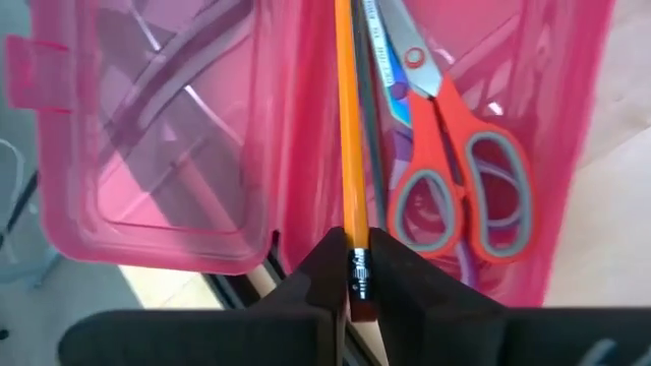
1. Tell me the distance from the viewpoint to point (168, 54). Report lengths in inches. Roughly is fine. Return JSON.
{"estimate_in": 9}
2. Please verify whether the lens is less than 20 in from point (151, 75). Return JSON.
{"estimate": true}
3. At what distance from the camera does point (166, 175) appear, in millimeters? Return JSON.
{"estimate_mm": 238}
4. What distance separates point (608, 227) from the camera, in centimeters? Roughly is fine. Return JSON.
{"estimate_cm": 16}
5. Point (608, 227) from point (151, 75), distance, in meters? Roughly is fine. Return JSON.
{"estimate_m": 0.28}
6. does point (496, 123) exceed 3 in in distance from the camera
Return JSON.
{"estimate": true}
